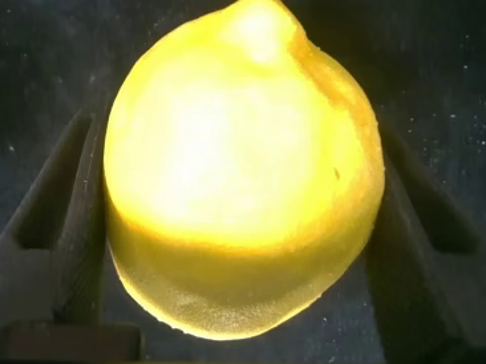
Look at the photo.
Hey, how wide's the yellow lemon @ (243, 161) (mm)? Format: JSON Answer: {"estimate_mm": 71}
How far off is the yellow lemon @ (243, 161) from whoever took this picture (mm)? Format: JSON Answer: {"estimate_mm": 81}
